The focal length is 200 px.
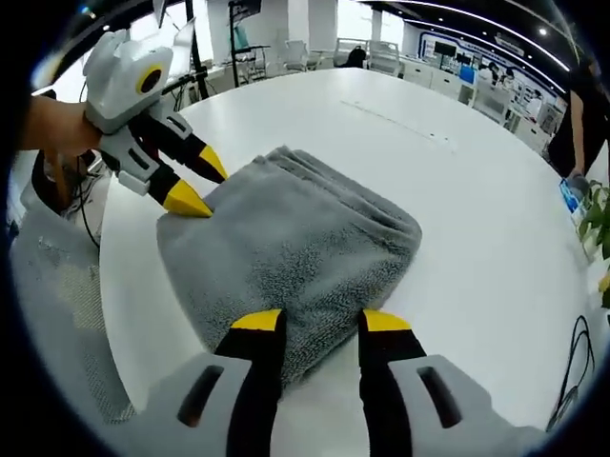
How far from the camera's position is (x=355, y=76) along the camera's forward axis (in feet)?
2.20

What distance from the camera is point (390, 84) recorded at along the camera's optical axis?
0.61m

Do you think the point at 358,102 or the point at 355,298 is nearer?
the point at 355,298

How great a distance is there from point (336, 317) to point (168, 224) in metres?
0.17

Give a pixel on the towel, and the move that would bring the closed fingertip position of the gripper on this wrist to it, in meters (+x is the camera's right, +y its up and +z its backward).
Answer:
(286, 238), offset (-0.032, 0.044, -0.018)

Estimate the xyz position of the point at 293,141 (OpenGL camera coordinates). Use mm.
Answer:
(-34, 125, -292)

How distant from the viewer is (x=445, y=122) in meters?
0.39

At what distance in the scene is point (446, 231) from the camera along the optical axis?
0.599ft

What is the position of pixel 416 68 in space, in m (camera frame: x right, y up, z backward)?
(1.272, 1.938, -1.717)

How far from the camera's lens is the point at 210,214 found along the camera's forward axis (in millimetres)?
164

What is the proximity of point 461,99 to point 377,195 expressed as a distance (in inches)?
103.63

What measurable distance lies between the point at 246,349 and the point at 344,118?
0.39 m

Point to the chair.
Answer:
(57,295)

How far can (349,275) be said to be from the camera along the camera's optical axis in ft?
0.41

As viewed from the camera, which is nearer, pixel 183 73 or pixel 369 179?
pixel 369 179

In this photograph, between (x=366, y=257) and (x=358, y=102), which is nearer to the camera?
(x=366, y=257)

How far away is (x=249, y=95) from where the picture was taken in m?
0.50

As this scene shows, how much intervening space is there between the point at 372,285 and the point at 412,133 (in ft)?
1.06

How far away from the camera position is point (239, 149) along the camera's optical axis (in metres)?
0.28
